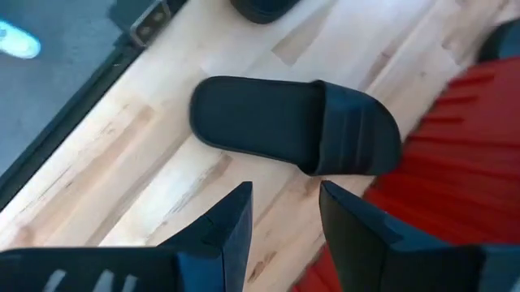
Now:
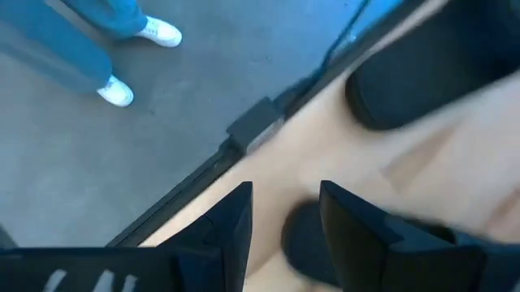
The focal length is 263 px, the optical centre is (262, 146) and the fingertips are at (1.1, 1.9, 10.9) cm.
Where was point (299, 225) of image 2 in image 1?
[202, 102]
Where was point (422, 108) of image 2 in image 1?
out of view
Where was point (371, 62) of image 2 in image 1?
out of view
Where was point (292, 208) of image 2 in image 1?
[197, 92]
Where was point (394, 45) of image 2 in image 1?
out of view
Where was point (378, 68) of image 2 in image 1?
out of view
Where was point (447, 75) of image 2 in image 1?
out of view
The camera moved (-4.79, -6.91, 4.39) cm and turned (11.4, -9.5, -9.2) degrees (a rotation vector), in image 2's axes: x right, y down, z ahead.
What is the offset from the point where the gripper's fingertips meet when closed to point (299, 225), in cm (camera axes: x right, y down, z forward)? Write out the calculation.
Same point in image 1: (202, 102)
Lens distortion: small
Without the rotation = (202, 102) rotated by (-11.4, 9.5, 9.2) degrees = (250, 150)
Disparity in y = 150 - 225 = -75 px
Pixels from centre = 150 - 146 = 4 px
Depth = (focal length · move down - pixels from centre · move ahead) / disparity = (263 · (-6.91) - 4 · 4.39) / (-75) = (-1817.33 - 17.56) / (-75) = -1834.89 / (-75) = 24.5 cm
Right of the camera = (x - centre x) · depth / focal length = (299 - 262) · 24.5 / 263 = 3.4 cm
Down from the camera = (y - centre y) · depth / focal length = (225 - 146) · 24.5 / 263 = 7.4 cm
Offset = (right, down, depth) - fingertips = (3.4, 7.4, 24.5) - (1.1, 1.9, 10.9) = (2.3, 5.5, 13.6) cm
Between the fingers? no
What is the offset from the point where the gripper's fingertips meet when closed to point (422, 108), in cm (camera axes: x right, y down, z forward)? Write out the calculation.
Same point in image 1: out of view, so can't triangulate
Estimated depth ≈ 26.8 cm
Right of the camera ≈ 16.5 cm
Down from the camera ≈ -4.0 cm
Offset = (right, down, depth) - fingertips = (16.5, -4.0, 26.8) - (1.1, 1.9, 10.9) = (15.4, -5.9, 15.9) cm
Between the fingers? no
